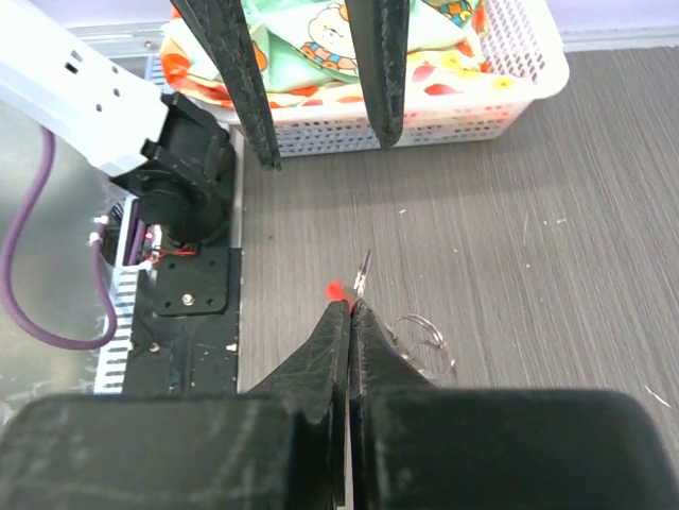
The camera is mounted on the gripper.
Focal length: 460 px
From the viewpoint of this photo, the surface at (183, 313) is 43.7 centimeters away.
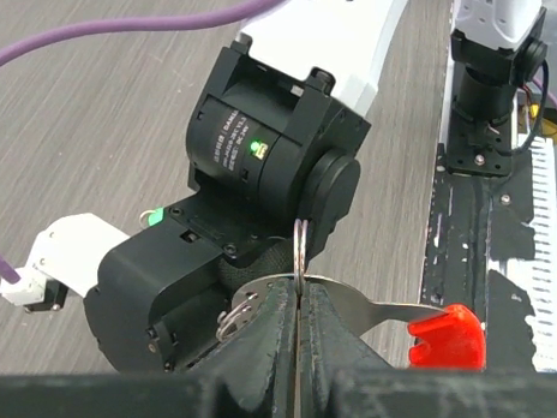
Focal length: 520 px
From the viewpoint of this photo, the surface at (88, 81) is 70.8 centimeters away.
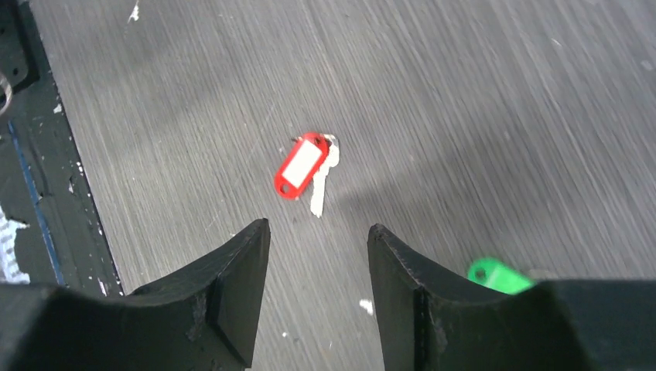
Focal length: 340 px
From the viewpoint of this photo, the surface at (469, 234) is 19.2 centimeters away.
